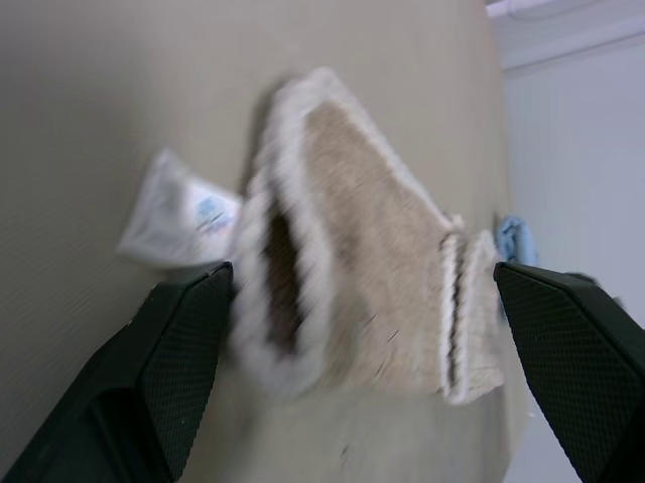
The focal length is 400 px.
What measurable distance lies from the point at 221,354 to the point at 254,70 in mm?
90

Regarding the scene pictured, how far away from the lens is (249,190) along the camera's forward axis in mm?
112

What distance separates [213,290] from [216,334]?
0.034 feet

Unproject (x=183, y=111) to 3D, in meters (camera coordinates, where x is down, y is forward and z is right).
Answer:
(-0.036, 0.104, -0.037)

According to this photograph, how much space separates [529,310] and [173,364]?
0.245 ft

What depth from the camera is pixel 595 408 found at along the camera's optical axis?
0.065 metres

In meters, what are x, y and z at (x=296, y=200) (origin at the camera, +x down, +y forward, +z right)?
(-0.013, 0.113, -0.007)

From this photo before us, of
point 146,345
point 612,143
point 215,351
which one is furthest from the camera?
point 612,143

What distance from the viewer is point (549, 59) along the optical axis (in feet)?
2.962

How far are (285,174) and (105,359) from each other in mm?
69

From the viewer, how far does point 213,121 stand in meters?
0.110

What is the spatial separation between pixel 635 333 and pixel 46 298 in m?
0.106

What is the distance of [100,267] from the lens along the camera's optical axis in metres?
0.084

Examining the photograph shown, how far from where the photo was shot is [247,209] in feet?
0.356

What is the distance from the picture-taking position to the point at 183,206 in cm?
9.9

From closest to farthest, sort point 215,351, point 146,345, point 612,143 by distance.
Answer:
point 146,345 < point 215,351 < point 612,143

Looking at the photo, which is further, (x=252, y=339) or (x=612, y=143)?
(x=612, y=143)

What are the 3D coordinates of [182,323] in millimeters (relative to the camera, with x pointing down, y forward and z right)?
(14, 70, -25)

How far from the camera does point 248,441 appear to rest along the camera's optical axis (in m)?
0.109

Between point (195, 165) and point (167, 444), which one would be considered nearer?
point (167, 444)

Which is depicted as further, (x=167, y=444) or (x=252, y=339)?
(x=252, y=339)

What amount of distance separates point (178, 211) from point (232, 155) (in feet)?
0.084

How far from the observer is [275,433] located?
12.0cm
